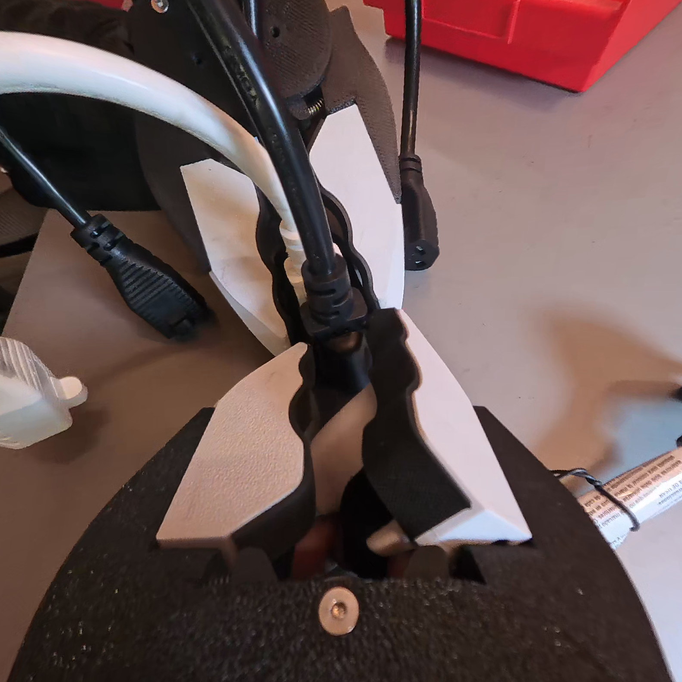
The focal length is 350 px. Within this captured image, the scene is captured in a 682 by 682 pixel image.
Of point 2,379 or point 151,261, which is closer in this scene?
point 2,379

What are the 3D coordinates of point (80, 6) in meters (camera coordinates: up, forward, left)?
(0.196, 0.220, 0.153)

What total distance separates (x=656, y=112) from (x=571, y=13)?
8.6 cm

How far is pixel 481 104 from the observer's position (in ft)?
0.871

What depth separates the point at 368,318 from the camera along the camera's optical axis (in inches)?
5.15

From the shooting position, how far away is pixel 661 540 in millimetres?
124

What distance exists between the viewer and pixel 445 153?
0.806 ft

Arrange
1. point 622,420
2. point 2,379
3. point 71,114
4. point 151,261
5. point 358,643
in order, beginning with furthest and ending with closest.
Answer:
point 71,114 → point 151,261 → point 622,420 → point 2,379 → point 358,643

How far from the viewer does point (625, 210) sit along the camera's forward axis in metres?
0.200

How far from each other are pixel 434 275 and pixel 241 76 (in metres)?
0.146

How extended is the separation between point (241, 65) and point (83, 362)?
19.8 cm

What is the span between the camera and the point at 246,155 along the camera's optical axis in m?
0.092

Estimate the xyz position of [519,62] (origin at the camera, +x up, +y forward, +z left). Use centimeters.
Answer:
(20.1, 26.2, -13.0)

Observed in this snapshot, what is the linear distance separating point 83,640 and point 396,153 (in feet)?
0.535

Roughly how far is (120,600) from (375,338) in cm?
9.6

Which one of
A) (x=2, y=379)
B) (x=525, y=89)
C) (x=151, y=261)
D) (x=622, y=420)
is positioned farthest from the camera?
(x=525, y=89)

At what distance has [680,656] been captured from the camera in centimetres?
10.8

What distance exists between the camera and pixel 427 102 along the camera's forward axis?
27.6 cm

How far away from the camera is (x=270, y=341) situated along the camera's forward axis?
0.157m

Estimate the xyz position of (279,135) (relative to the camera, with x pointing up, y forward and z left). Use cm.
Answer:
(4.5, 7.9, 1.3)

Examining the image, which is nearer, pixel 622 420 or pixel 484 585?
pixel 484 585

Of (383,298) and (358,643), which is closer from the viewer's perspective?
(358,643)

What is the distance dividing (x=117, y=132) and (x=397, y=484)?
293 millimetres
